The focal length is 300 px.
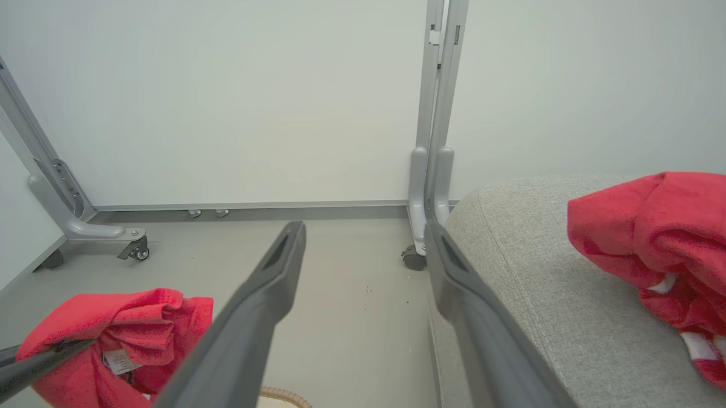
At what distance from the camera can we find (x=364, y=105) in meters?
0.690

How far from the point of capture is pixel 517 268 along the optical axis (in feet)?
0.976

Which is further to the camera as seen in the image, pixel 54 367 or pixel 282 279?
pixel 54 367

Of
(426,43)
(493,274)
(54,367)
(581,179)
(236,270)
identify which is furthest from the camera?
(236,270)

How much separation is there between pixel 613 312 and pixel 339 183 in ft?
2.120

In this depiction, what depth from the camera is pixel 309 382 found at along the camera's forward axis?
1.707 feet

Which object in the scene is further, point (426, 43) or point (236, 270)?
point (236, 270)

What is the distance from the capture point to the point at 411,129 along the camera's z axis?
72.6 cm

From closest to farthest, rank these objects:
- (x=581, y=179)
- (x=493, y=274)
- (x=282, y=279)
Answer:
(x=282, y=279) → (x=493, y=274) → (x=581, y=179)

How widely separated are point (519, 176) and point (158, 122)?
0.921 metres

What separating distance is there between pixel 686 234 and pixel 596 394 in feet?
0.388

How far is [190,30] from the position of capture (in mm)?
591

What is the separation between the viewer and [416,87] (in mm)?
671

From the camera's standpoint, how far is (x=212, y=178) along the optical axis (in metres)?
0.790

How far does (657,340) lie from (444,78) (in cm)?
58.5

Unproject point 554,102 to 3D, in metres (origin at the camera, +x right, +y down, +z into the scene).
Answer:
(0.435, -0.232, 0.682)

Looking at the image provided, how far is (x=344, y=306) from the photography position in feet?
2.119

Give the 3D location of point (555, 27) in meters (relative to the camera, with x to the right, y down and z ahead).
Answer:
(0.387, -0.355, 0.597)

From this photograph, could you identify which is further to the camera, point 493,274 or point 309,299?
point 309,299

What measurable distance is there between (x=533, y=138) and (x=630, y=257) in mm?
593

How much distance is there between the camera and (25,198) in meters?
0.627

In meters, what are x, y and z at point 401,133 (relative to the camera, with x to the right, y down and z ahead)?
(0.093, -0.171, 0.731)

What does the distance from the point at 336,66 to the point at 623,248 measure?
593 mm
